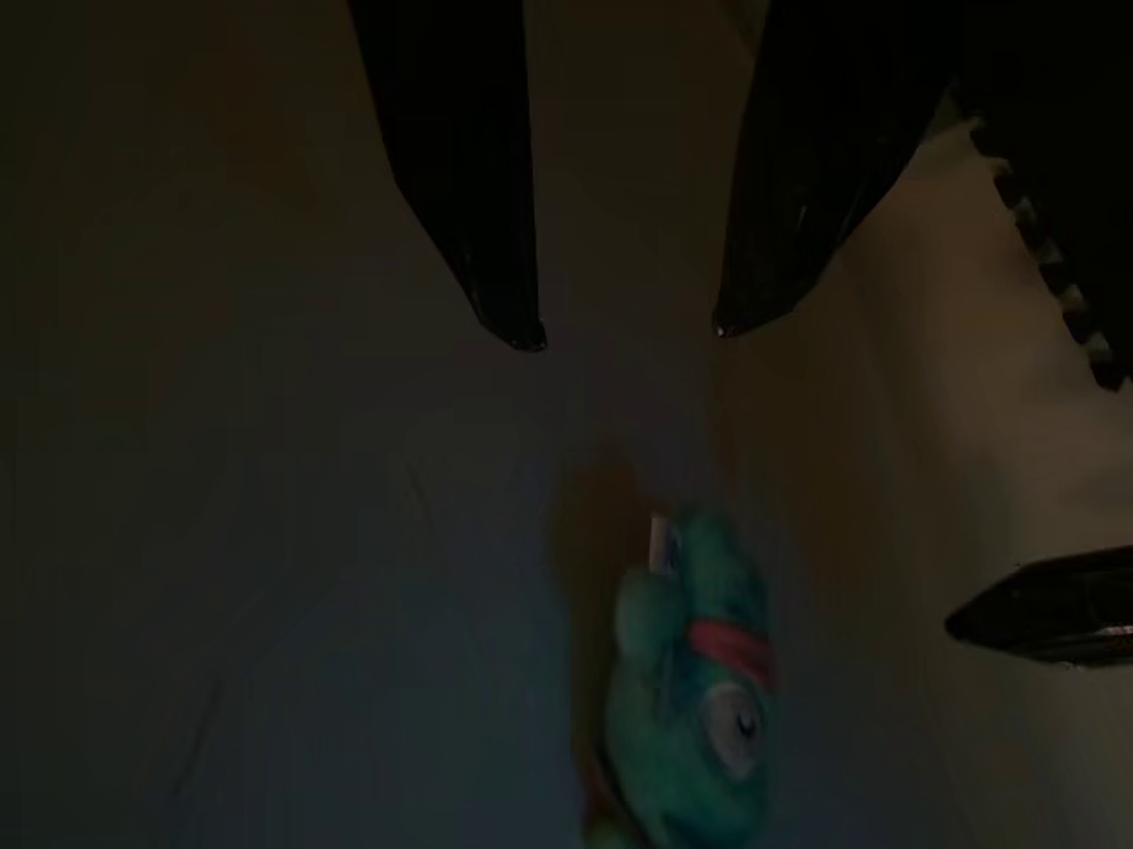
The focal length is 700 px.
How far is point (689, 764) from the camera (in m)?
0.178
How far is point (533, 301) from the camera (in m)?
0.090
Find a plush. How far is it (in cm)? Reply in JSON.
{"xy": [693, 696], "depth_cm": 18.4}
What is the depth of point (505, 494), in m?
0.201
